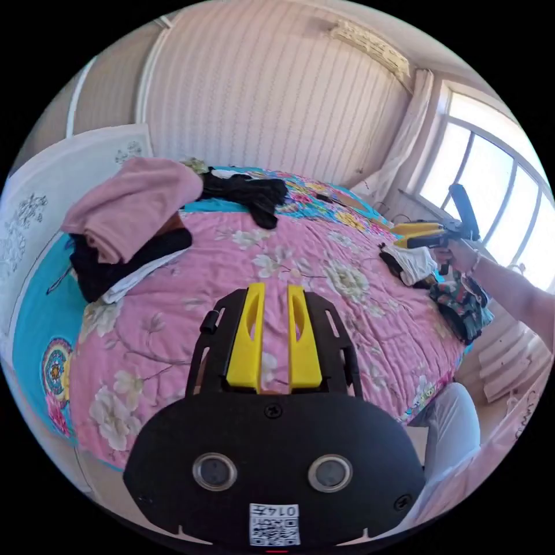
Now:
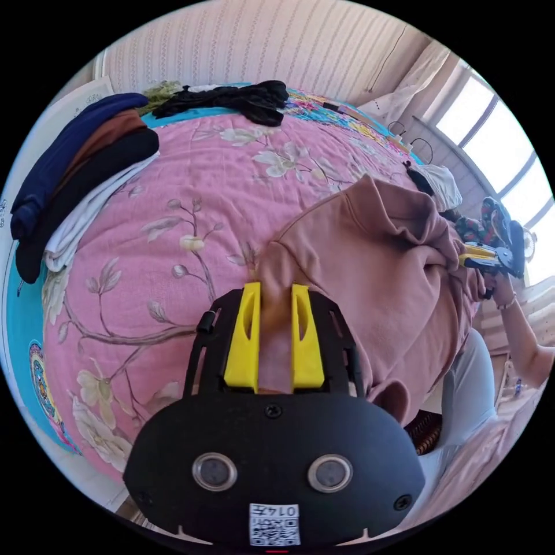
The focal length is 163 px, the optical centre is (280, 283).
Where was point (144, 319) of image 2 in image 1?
[177, 351]
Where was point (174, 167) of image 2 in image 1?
[202, 260]
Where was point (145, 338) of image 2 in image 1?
[176, 361]
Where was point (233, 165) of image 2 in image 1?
[239, 267]
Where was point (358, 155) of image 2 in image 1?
[332, 250]
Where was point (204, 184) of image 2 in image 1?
[220, 279]
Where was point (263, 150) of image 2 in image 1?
[260, 253]
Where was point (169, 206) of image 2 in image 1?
[198, 290]
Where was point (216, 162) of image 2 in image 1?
[228, 262]
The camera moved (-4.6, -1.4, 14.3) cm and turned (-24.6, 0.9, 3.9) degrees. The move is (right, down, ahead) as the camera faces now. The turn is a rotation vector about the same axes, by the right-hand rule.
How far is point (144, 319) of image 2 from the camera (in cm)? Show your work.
In image 1: (177, 351)
Lens distortion: too large to triangulate
Depth: about 12.2 cm
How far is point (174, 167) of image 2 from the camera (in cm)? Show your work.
In image 1: (202, 260)
Lens distortion: too large to triangulate
Depth: about 19.5 cm
